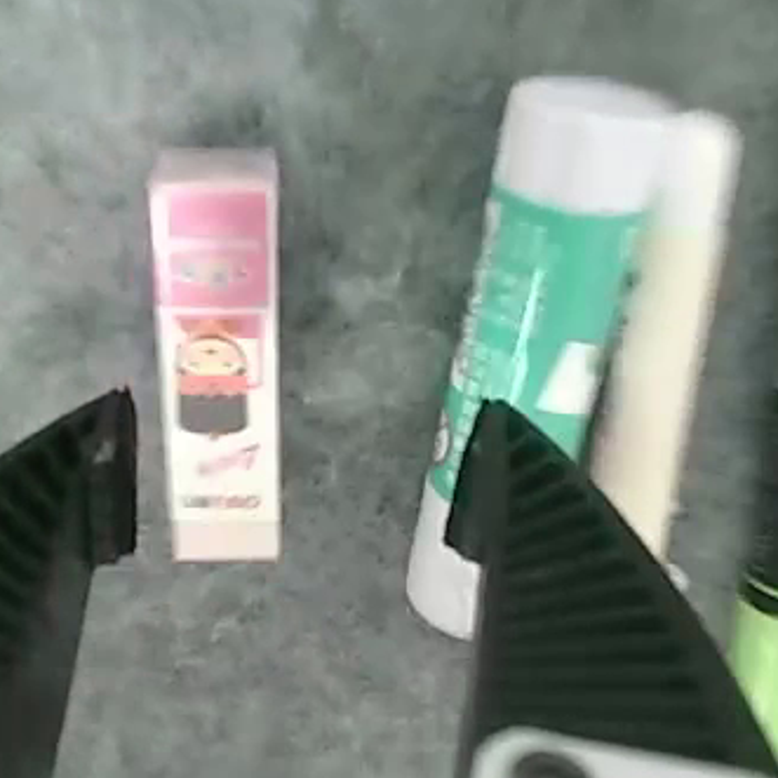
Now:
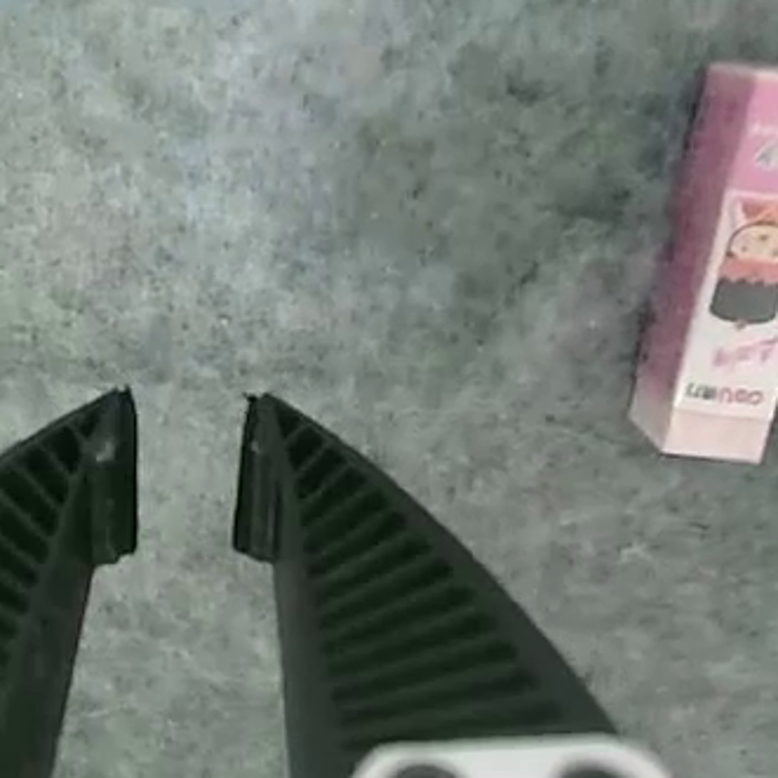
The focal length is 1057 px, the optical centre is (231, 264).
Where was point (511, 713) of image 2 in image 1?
on the gripper
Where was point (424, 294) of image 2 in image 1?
out of view
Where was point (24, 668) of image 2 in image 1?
on the gripper
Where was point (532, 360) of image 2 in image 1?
hidden
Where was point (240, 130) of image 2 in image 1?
out of view
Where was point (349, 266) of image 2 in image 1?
out of view
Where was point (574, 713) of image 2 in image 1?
on the gripper
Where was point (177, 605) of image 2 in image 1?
out of view
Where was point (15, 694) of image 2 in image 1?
on the gripper
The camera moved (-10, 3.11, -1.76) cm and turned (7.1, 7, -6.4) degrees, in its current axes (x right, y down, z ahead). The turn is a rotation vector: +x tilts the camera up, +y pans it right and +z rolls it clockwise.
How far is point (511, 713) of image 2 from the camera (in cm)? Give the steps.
Match in image 1: it moves with the camera, so can't triangulate
Estimated depth ≈ 8.4 cm
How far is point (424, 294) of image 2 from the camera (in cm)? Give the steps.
Match in image 1: out of view, so can't triangulate
Estimated depth ≈ 17.1 cm
